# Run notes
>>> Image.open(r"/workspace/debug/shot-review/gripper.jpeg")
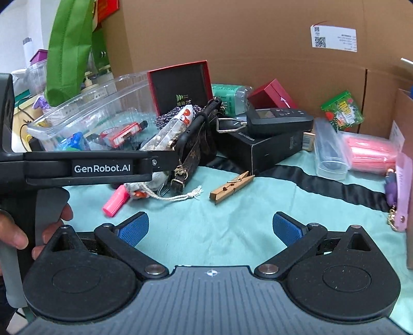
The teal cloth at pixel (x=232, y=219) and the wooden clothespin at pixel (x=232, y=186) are 4.0 centimeters apart.
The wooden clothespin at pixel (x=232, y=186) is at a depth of 21.6 centimeters.
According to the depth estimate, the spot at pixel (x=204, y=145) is 26.1 centimeters from the camera.
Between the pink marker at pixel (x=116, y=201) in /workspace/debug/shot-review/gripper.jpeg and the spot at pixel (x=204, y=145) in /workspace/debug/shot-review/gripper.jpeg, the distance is 13.5 centimeters.
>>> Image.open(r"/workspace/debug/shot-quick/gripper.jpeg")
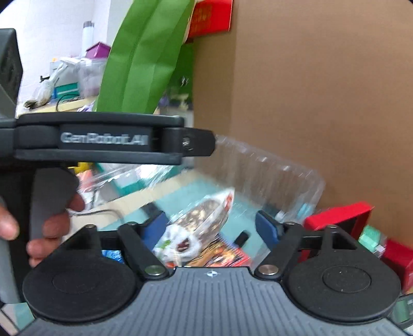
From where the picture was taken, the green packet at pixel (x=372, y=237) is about 19.2 centimeters away.
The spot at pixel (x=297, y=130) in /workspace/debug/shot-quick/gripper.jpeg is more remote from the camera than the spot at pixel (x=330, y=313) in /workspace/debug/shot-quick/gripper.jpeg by 24.5 centimeters.
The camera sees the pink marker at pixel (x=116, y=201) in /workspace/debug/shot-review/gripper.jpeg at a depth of 21.4 centimeters.
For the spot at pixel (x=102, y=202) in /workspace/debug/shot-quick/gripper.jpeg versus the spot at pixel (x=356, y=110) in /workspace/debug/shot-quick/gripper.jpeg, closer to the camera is the spot at pixel (x=356, y=110) in /workspace/debug/shot-quick/gripper.jpeg.
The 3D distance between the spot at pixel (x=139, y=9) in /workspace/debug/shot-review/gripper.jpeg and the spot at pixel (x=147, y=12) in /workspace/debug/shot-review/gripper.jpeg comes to 3.4 centimeters.
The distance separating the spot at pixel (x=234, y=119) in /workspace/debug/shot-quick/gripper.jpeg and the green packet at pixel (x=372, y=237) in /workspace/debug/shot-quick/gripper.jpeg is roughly 31.4 centimeters.
